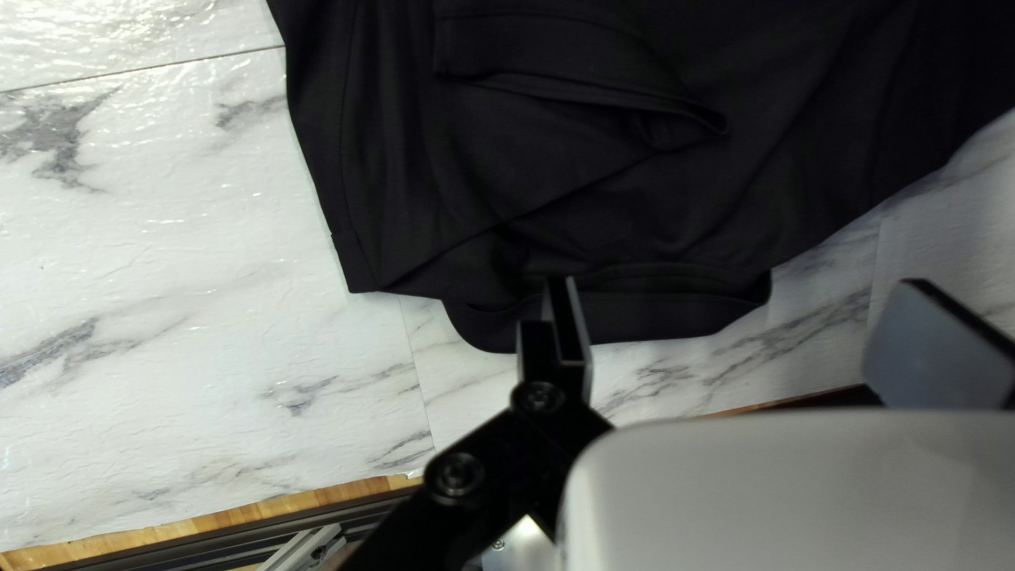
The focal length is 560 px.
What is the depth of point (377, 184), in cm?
28.1
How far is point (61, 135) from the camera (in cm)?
27.6
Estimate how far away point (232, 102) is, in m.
0.281
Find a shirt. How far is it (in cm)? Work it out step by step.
Pixel: (825, 158)
Edges: (312, 176), (922, 176)
Size in pixels = 922 - 312 = 610 px
Actual size: about 35.1 cm
Distance = focal length * actual size / size in pixels = 560 * 35.1 / 610 = 32.2 cm
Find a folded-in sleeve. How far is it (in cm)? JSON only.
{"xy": [572, 73], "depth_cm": 28.0}
